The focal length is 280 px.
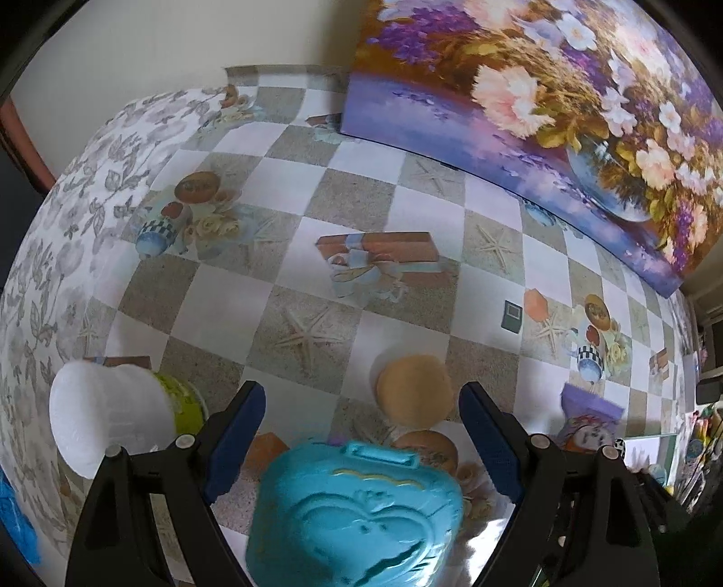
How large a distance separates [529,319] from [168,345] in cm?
29.2

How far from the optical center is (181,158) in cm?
22.4

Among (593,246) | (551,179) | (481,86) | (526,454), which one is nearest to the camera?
(526,454)

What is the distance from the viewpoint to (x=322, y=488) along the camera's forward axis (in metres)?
0.082

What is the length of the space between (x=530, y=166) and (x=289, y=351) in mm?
288

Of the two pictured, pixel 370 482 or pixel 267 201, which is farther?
pixel 267 201

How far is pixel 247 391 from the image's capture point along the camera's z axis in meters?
0.103

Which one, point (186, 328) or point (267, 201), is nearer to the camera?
point (186, 328)

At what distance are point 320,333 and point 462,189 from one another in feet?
0.635

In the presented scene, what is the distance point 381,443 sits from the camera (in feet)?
0.552

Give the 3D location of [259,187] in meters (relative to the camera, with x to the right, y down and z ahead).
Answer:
(-0.090, -0.110, 0.218)

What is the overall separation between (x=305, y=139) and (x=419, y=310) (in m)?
0.208

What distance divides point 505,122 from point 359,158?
0.497ft

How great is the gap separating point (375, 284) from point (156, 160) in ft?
0.959

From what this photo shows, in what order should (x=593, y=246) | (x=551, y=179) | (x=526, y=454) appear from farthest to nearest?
(x=593, y=246), (x=551, y=179), (x=526, y=454)

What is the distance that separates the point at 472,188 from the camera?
0.245 meters

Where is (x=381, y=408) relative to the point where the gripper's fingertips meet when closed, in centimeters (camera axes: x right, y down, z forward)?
(1.4, 2.9, 4.1)

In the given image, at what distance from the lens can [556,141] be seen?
18.6cm

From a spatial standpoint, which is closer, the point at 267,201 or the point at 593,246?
the point at 267,201

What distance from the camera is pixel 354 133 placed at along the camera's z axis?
24.5 cm

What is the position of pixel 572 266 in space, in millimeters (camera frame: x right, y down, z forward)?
(230, -47, 234)

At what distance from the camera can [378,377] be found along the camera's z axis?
0.181 m

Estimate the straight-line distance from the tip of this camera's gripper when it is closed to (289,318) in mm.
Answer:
80

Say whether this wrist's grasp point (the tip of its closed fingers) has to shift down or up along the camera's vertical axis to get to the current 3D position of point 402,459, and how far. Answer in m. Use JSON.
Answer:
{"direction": "down", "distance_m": 0.023}

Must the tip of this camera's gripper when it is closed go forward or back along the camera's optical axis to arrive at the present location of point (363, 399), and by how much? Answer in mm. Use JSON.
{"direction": "forward", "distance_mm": 45}

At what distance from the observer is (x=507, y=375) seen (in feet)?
0.625

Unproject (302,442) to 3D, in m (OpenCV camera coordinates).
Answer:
(-0.038, 0.086, 0.163)
